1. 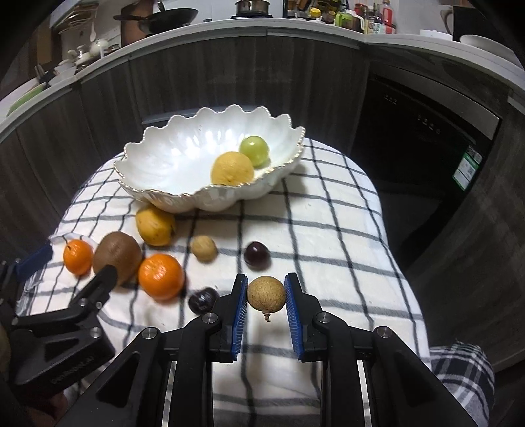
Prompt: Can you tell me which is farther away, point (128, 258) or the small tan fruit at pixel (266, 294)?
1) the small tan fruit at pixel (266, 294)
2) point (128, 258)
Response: 2)

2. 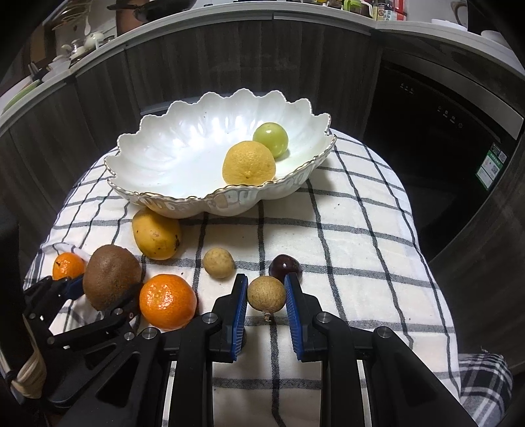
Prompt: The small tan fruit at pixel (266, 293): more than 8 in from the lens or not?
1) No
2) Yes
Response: 1)

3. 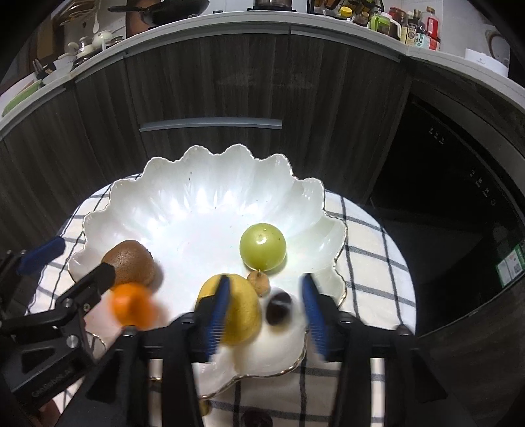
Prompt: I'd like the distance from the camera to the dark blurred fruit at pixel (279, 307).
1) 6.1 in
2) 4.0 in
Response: 1)

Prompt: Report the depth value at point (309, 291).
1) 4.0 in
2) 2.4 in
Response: 1)

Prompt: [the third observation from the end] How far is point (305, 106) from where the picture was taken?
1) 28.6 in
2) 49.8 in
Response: 1)

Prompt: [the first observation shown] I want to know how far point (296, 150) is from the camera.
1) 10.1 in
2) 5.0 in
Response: 1)

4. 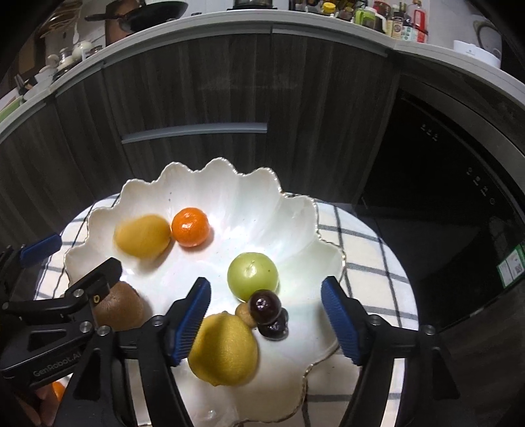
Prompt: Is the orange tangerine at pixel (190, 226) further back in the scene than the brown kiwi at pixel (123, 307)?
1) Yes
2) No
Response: 1)

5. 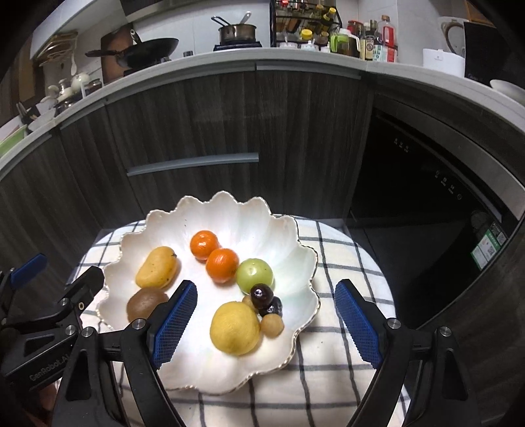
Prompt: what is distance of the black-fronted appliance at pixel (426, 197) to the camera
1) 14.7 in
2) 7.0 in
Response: 1)

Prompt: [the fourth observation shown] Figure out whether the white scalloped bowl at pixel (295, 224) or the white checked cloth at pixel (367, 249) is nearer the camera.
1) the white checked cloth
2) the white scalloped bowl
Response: 2)

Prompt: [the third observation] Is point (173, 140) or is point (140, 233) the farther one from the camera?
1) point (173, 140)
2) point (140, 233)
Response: 1)

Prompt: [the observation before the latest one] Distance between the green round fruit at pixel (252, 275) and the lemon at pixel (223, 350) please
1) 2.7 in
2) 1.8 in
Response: 1)

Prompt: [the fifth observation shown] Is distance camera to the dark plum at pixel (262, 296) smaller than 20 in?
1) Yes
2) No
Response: 1)

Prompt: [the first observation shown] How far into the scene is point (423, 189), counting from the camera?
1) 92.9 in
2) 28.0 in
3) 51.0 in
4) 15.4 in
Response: 4)

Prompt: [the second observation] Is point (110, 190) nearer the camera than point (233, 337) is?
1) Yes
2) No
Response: 2)

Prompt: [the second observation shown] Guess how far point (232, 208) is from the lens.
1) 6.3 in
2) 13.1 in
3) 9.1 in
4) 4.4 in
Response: 1)

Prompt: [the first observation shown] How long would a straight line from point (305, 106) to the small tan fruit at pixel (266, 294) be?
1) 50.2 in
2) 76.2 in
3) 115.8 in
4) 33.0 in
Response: 4)

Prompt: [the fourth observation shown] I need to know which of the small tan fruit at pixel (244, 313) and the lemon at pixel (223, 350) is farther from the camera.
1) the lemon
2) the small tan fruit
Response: 2)

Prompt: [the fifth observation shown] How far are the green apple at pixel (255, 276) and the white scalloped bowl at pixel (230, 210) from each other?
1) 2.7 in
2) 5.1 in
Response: 2)

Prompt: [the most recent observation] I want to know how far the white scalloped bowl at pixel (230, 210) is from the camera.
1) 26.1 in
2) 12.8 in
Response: 2)

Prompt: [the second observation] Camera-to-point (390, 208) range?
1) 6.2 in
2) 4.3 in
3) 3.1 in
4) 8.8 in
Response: 4)

